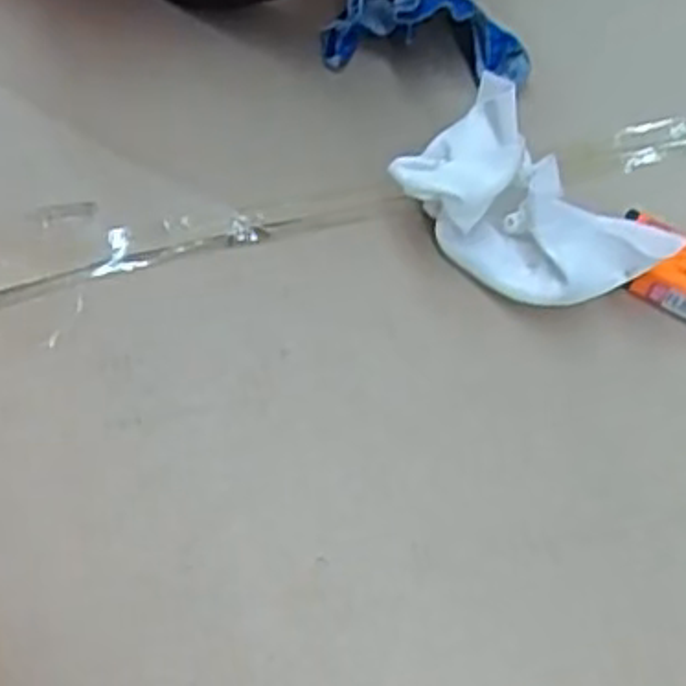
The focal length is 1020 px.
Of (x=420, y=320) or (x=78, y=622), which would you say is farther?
(x=420, y=320)

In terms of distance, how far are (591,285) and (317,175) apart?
0.324ft

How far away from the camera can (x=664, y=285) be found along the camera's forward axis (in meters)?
0.33

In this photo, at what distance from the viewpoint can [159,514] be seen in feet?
0.91

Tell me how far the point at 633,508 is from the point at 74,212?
0.20 m

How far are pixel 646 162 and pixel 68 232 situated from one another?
0.19m

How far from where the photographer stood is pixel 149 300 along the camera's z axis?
12.68 inches

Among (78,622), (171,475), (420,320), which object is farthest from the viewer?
(420,320)

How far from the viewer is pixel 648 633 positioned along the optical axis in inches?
10.63

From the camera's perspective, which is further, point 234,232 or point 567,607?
point 234,232

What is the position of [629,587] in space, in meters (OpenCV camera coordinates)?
(0.077, 0.066, 0.277)

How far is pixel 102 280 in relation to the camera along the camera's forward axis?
32.6 centimetres

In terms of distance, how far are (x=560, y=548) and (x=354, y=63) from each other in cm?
19.8

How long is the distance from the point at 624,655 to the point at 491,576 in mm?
39

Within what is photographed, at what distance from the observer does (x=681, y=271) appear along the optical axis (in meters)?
0.32

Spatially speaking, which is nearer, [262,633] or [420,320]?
[262,633]

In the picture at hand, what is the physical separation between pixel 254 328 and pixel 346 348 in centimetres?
2.9

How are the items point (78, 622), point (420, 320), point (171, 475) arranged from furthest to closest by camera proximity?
point (420, 320) > point (171, 475) > point (78, 622)

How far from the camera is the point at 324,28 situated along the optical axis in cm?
39.1

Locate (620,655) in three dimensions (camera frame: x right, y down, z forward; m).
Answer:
(0.072, 0.082, 0.266)

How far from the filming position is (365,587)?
0.884ft

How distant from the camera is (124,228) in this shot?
333 mm

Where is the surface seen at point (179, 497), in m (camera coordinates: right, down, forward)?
(-0.046, 0.043, 0.281)
